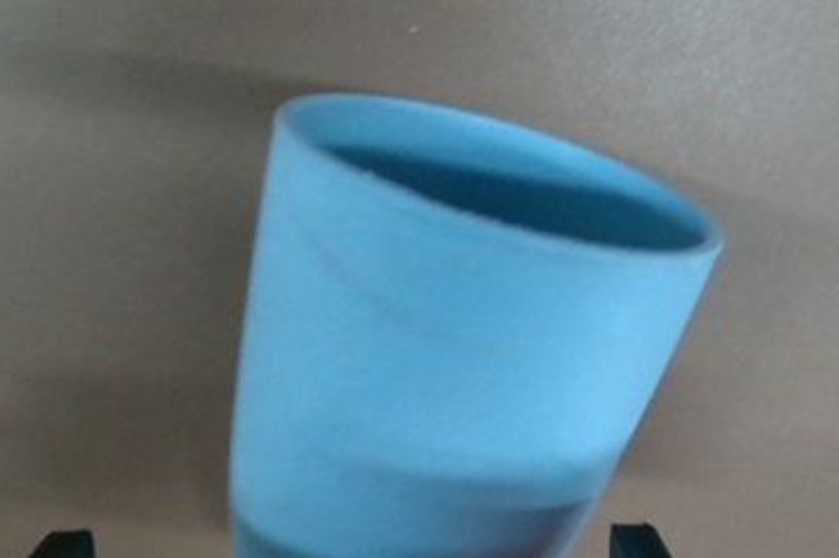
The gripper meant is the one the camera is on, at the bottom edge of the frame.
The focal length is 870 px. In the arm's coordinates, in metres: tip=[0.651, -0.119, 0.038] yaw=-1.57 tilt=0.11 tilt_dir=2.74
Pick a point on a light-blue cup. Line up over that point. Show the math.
Light-blue cup: pixel (475, 291)
Spot straight below the gripper: (355, 543)
Gap right in the picture ≈ 0.022 m
Gap up in the picture ≈ 0.060 m
Picture right, in the arm's axes = (cos(yaw), sin(yaw)) = (cos(-1.57), sin(-1.57)) = (0.001, -1.000)
Picture up, in the arm's axes = (-sin(yaw), cos(yaw)) = (1.000, 0.001)
Move = gap right × picture right + gap up × picture up = 0.022 × (0.001, -1.000) + 0.060 × (1.000, 0.001) = (0.060, -0.022) m
Goal = tip + move = (0.651, -0.119) + (0.060, -0.022) = (0.711, -0.141) m
Length of the move = √(0.060² + (-0.022)²) = 0.064 m
Lined up before the move (within 0.02 m)? 0.064 ≥ 0.02, so no
